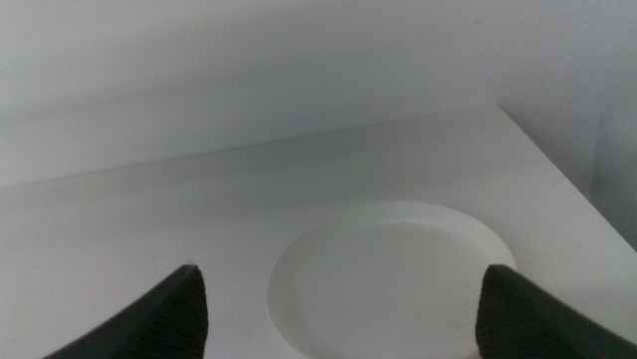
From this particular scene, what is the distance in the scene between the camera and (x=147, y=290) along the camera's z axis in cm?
40.0

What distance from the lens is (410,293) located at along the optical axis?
1.102 ft

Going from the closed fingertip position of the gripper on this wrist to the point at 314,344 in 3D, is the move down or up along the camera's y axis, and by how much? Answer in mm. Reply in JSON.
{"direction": "down", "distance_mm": 80}

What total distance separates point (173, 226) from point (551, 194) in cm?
38.0

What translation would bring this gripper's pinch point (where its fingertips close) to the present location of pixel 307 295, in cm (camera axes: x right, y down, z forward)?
(-1.1, 5.7, 23.5)

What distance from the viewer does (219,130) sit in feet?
2.094

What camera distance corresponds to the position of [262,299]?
0.364m

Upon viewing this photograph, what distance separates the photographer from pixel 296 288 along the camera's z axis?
14.20 inches

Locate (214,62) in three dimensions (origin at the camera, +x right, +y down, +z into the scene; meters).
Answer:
(-0.128, -0.157, 0.592)

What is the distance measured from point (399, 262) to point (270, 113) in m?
0.330

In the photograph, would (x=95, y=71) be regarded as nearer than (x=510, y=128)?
No

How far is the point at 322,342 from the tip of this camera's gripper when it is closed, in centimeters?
20.8

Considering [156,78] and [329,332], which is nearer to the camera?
[329,332]

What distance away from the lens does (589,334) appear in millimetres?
82

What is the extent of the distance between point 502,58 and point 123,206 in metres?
0.516

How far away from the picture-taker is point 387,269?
364 millimetres

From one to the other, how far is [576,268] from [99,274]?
413 mm

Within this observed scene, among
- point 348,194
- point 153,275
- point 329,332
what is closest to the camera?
point 329,332

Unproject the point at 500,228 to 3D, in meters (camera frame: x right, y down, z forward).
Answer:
(0.160, 0.040, 0.384)

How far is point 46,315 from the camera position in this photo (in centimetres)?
39.7

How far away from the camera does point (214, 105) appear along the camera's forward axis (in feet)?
2.036

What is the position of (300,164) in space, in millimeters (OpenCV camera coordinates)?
(-15, -23, 569)

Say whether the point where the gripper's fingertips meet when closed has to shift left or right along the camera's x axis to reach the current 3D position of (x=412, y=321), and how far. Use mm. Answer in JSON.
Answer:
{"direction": "right", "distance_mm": 63}

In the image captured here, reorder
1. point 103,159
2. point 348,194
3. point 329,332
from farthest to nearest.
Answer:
point 103,159 → point 348,194 → point 329,332

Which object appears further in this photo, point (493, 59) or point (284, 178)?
point (493, 59)

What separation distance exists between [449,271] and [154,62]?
45.6 cm

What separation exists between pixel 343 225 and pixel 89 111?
0.422 m
